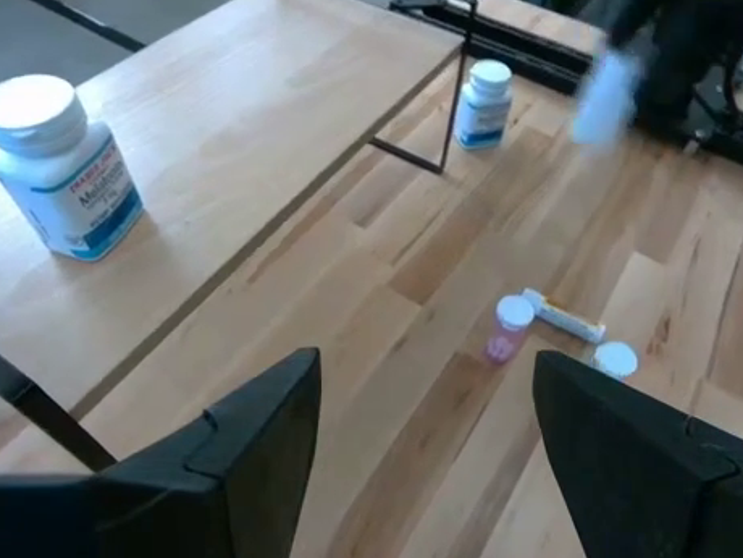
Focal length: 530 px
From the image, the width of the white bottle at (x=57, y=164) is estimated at 0.053 m.
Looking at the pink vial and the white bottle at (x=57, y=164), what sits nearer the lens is the white bottle.
